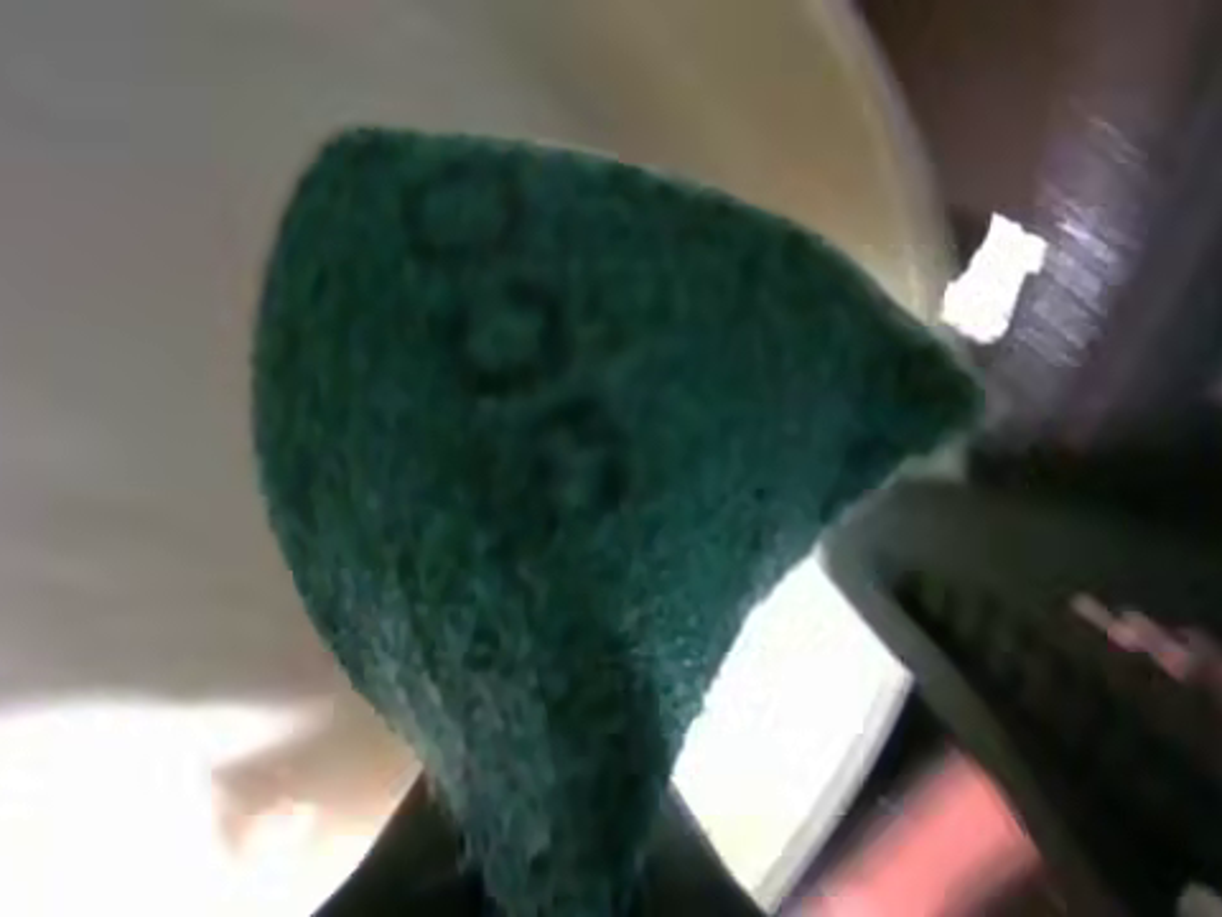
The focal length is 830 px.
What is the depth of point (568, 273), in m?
0.068
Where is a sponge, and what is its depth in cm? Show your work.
Location: (563, 538)
Edges: (263, 292), (737, 631)
Apparent size = √((737 - 263)² + (631 - 292)²) = 583 px
Physical size ≈ 5.1 cm
Depth = focal length × physical size / apparent size = 830 × 5.1 / 583 = 7.3 cm
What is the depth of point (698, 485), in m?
0.069
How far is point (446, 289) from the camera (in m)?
0.069
